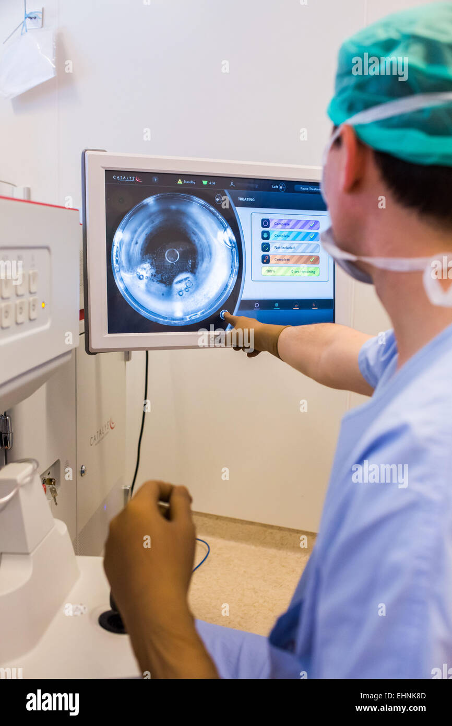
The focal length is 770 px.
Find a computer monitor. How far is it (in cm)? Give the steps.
Position in the image: (199, 248)
Edge pixels: (84, 253), (319, 242)
Size in pixels = √((319 - 84)² + (253 - 242)²) = 235 px
Real size ≈ 42.3 cm
Depth = focal length × real size / size in pixels = 770 × 42.3 / 235 = 138.6 cm
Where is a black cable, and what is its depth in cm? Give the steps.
Position in the image: (142, 426)
Edge pixels: (130, 497), (148, 351)
Size in pixels = √((148 - 130)² + (497 - 351)²) = 147 px
Real size ≈ 31.3 cm
Depth = focal length × real size / size in pixels = 770 × 31.3 / 147 = 164.0 cm
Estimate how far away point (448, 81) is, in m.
0.81
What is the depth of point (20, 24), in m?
2.23
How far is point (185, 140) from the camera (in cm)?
212.5
